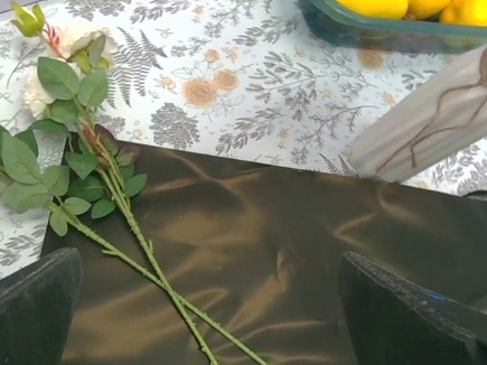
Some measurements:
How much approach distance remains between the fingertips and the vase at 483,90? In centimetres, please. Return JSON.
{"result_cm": 23.8}
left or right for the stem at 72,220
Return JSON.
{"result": "left"}
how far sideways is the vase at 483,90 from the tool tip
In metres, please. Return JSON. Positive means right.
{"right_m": 0.235}
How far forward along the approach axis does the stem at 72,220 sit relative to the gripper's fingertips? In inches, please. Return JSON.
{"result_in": 7.7}
